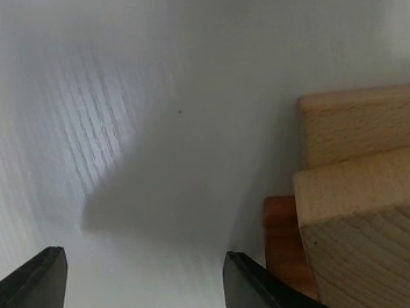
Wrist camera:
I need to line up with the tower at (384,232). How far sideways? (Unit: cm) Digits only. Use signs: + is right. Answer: +5
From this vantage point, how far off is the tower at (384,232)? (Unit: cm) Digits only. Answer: 9
